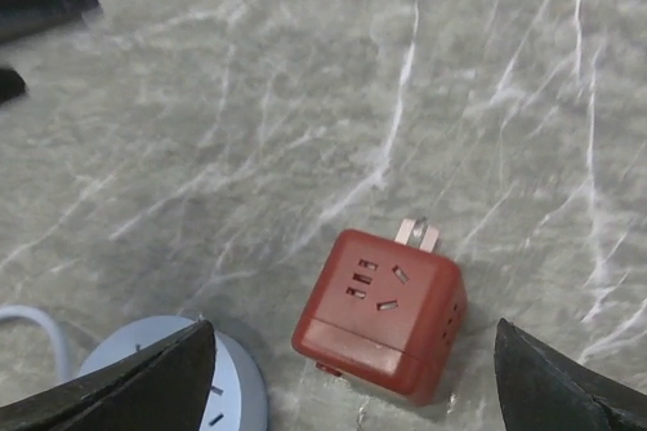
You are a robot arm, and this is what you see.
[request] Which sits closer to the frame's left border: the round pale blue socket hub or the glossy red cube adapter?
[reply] the round pale blue socket hub
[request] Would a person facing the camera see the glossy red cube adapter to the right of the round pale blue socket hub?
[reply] no
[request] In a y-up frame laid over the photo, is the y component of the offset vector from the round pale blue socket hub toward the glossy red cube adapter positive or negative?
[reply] positive
